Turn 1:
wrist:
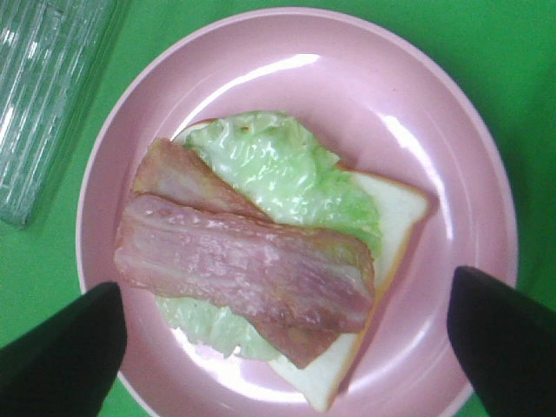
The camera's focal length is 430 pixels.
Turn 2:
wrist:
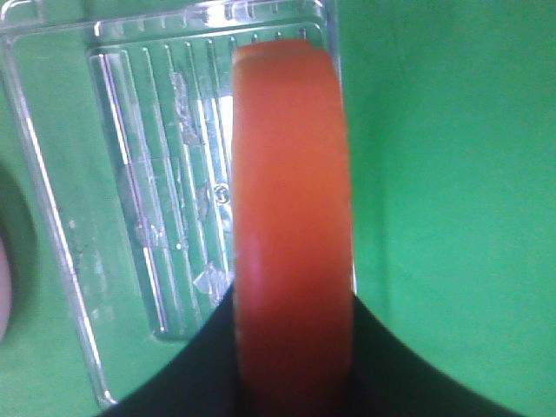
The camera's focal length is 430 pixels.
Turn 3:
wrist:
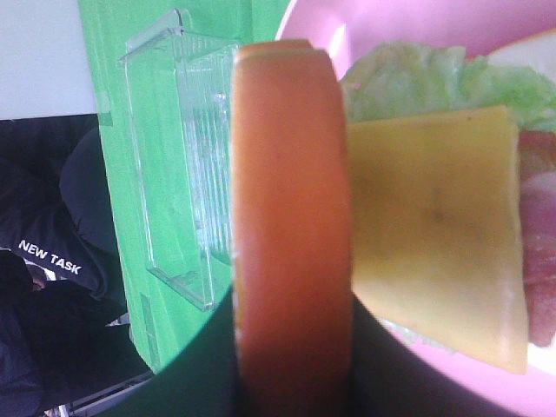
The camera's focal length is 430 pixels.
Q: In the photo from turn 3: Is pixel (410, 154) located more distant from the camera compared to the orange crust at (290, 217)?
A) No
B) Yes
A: B
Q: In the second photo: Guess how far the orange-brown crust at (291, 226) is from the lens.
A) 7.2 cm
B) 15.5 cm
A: A
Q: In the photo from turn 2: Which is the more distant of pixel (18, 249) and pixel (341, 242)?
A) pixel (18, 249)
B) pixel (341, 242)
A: A
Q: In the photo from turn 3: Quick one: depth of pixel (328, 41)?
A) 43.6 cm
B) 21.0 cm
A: B
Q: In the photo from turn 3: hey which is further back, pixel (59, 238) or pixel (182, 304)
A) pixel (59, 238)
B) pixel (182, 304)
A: A
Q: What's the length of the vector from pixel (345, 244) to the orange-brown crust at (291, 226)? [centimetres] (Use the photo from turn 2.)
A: 1.0 cm
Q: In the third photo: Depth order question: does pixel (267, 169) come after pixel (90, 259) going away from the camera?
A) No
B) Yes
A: A
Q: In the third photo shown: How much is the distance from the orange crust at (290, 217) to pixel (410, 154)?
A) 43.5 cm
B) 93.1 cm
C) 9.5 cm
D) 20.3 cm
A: C
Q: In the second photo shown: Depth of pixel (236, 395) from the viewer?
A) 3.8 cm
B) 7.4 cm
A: B
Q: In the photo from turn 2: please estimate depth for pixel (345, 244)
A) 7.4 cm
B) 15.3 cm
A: A
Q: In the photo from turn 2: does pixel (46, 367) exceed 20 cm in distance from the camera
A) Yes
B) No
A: A
